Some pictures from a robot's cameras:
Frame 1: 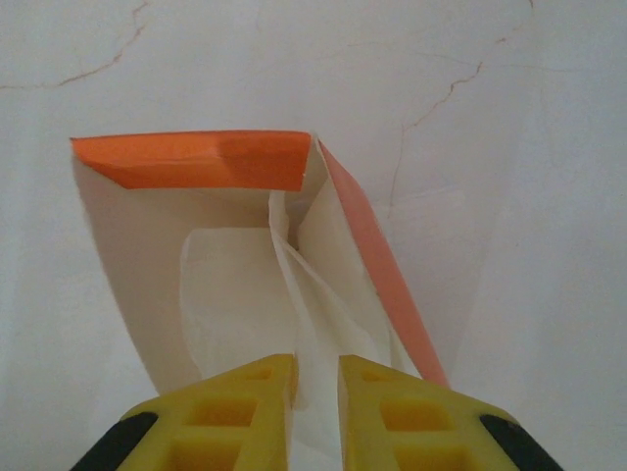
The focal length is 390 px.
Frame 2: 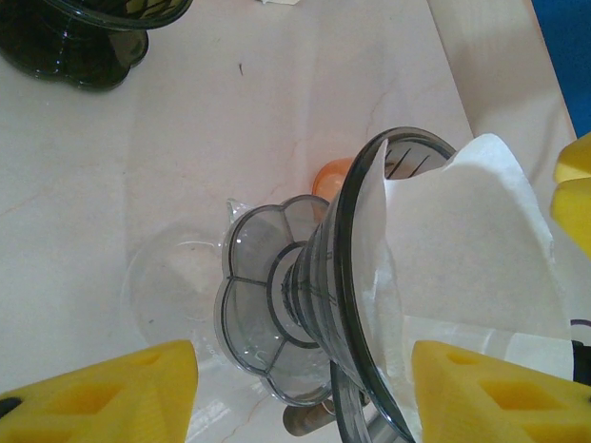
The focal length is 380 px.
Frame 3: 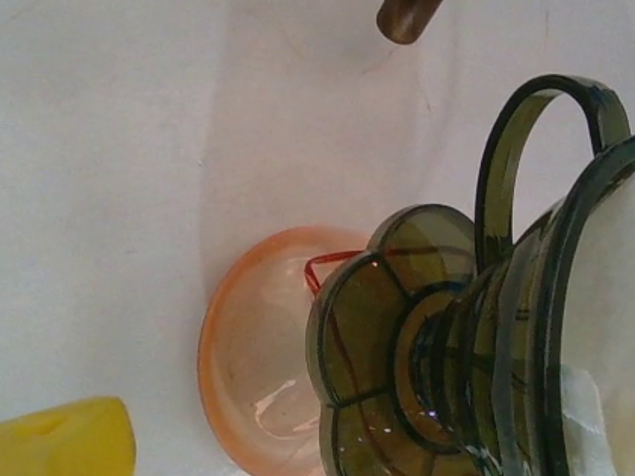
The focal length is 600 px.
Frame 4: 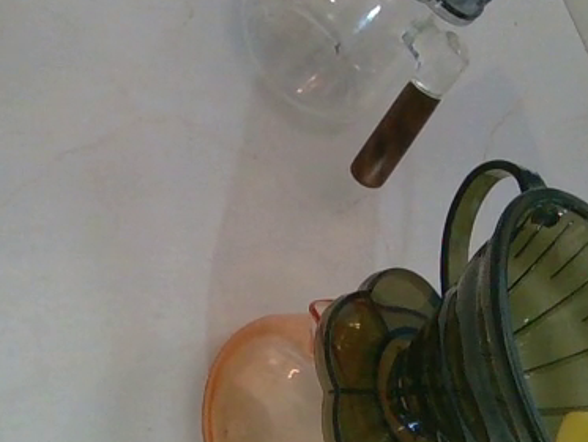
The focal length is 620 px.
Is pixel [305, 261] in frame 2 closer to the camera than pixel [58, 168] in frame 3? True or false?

true

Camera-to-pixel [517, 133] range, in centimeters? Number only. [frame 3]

14.4

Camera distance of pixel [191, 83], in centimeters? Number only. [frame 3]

24.2

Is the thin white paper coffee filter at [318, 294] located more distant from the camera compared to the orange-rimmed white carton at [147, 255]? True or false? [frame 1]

true

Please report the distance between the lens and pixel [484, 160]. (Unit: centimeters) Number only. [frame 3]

15.0

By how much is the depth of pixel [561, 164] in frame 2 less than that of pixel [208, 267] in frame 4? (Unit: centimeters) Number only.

16.8

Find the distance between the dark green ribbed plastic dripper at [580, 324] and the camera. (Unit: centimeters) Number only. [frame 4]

22.9

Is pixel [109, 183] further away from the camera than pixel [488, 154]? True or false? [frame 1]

false

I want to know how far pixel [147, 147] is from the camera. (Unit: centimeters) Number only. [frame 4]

31.4

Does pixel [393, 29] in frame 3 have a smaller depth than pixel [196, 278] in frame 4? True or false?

true

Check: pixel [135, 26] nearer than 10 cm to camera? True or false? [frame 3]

false

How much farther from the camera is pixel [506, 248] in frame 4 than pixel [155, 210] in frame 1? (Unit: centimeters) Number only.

7.7

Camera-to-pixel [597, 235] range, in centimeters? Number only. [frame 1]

19.7

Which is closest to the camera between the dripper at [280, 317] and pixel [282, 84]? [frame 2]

dripper at [280, 317]

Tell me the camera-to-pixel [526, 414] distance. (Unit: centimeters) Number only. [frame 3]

9.5

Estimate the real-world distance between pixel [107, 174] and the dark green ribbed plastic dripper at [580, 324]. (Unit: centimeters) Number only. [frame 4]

21.0

